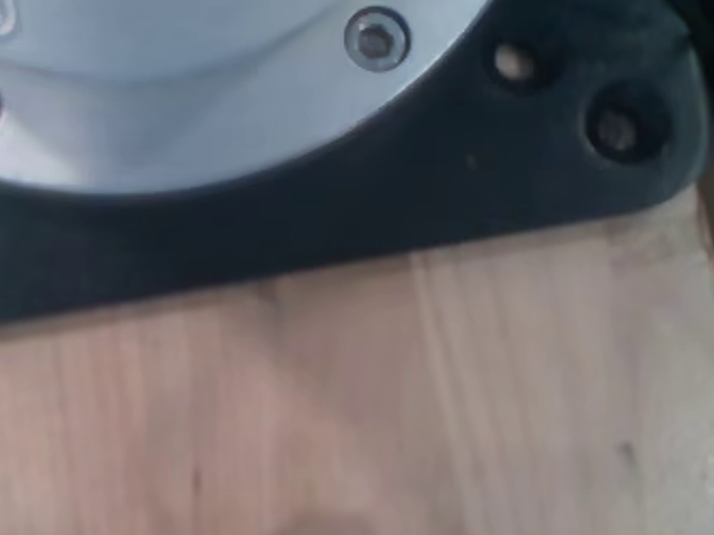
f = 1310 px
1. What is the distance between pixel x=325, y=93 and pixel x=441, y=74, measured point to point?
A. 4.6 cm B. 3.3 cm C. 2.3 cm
C.
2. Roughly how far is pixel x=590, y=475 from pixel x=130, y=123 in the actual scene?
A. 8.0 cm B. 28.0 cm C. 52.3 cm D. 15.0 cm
A.
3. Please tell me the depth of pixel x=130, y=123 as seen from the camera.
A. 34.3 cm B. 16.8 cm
B.
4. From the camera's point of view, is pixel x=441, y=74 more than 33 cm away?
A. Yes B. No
B.
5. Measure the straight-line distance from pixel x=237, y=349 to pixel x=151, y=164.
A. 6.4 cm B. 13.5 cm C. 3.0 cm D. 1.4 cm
C.
